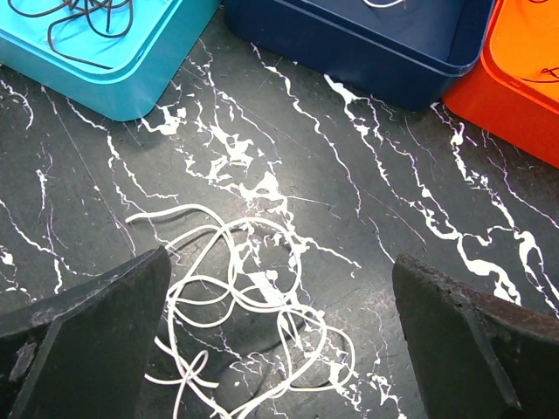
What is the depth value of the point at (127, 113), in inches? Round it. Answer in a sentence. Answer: The distance between the lens and the point at (127, 113) is 10 inches.
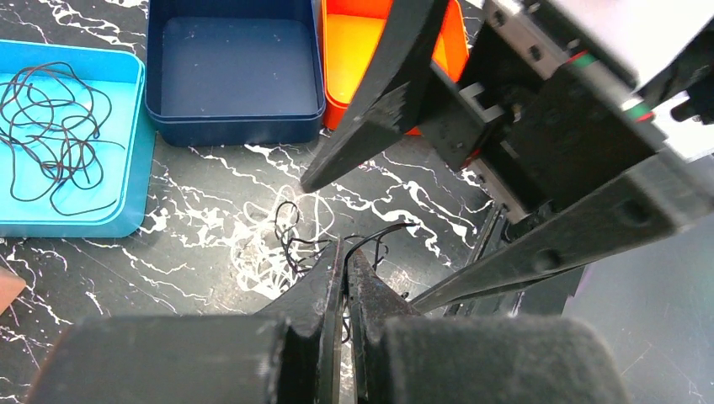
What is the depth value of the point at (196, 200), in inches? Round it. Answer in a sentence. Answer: The distance between the lens and the point at (196, 200) is 16 inches.
